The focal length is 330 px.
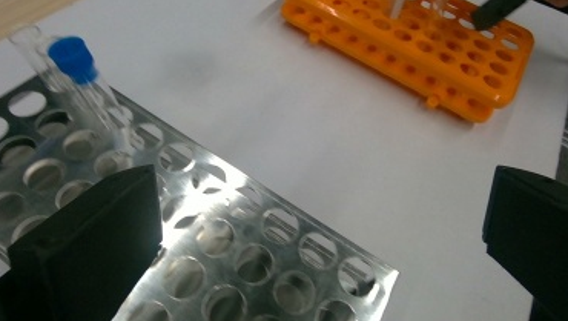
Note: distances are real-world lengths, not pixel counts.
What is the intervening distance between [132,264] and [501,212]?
0.089m

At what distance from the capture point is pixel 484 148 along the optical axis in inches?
12.21

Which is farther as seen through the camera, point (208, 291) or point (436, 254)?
point (436, 254)

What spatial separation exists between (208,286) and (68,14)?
0.339 meters

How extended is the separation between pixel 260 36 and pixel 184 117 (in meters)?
0.131

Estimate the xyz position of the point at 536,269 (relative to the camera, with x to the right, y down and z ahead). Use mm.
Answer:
(56, 24, 72)

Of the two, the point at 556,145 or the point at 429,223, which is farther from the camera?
the point at 556,145

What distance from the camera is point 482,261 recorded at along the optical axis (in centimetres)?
25.3

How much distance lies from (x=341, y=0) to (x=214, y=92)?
156 mm

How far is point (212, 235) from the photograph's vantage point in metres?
0.169

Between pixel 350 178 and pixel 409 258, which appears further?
pixel 350 178

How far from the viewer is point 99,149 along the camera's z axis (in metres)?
0.186

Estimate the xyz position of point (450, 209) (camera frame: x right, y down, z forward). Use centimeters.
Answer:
(13.8, 4.1, 27.3)

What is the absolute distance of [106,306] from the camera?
69 millimetres

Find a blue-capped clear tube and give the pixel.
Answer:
[74,62]

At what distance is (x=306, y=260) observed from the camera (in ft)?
0.548

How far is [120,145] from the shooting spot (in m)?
0.189

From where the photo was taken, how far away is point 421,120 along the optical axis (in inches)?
12.56
